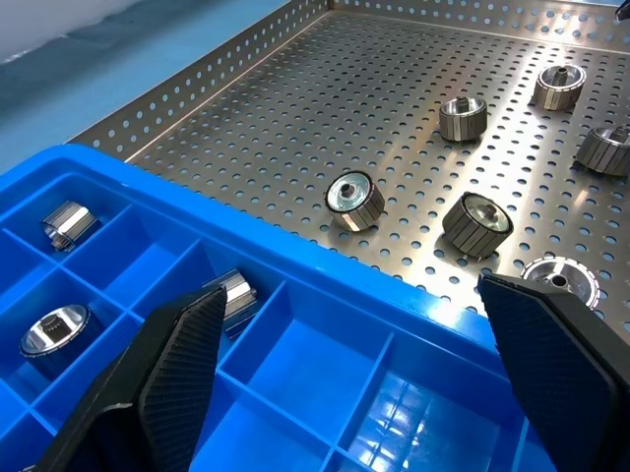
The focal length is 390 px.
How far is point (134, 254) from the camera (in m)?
0.248
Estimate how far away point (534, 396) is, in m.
0.079
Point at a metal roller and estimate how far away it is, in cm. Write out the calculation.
Location: (475, 225)
Edge pixels: (453, 205), (498, 244)
Size in the image = sqrt((498 - 453)^2 + (244 - 205)^2) = 60 px
Actual size: about 3.8 cm
Distance = focal length * actual size / size in the image = 390 * 3.8 / 60 = 24.7 cm
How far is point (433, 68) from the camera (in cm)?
42.1
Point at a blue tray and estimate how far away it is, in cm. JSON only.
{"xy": [406, 387], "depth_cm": 19.0}
